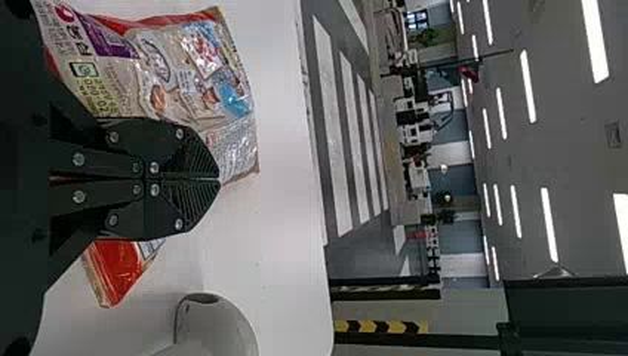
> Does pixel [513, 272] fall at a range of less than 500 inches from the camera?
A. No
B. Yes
B.
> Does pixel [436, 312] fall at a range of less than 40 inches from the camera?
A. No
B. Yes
A.
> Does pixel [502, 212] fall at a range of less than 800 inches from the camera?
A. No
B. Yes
B.
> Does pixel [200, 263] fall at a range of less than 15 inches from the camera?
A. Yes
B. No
A.
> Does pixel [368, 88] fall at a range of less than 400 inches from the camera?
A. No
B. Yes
B.
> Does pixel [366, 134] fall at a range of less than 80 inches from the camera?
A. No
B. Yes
A.
